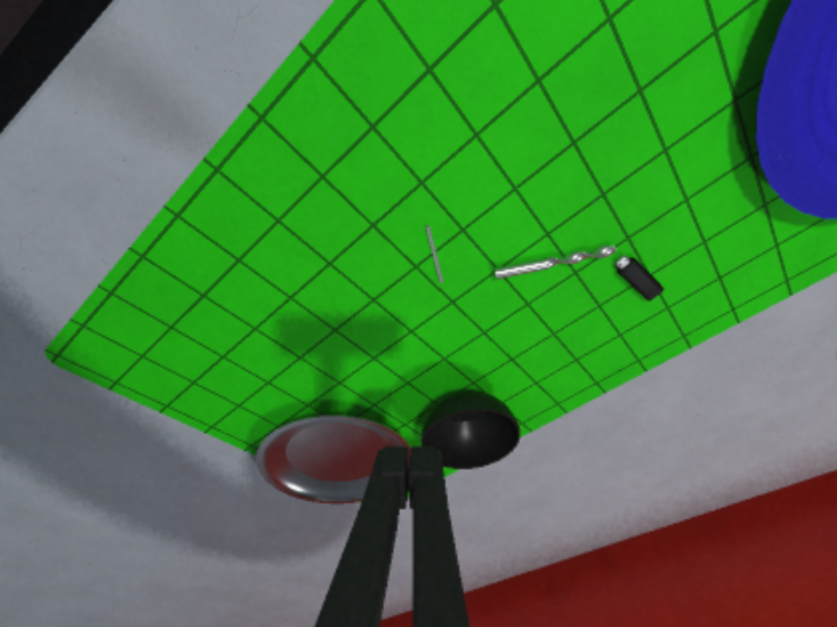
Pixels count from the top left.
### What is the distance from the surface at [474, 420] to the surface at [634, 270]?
18.2 centimetres

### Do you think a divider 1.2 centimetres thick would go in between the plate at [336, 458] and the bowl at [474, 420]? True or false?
True

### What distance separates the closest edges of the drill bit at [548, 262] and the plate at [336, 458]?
16.0 centimetres

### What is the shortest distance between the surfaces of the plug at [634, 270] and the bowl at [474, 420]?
12.7 centimetres

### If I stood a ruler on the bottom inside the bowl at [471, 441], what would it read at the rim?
3.6 centimetres

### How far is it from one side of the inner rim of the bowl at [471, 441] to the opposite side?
7.6 centimetres

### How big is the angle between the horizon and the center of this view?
53°

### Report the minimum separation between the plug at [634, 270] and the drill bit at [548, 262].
0.7 centimetres

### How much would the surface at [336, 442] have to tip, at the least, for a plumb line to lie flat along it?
90°

